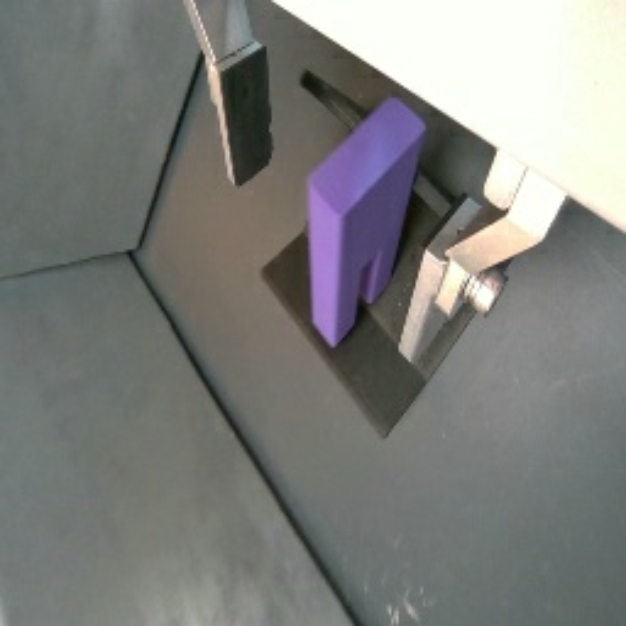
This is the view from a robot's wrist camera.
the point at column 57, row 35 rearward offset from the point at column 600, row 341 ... 112 millimetres
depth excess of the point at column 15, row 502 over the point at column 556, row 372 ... 111 millimetres
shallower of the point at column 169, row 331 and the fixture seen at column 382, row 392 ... the fixture seen at column 382, row 392
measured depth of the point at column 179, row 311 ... 376 millimetres
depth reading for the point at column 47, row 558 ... 307 millimetres
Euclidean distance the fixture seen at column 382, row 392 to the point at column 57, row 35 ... 335 millimetres
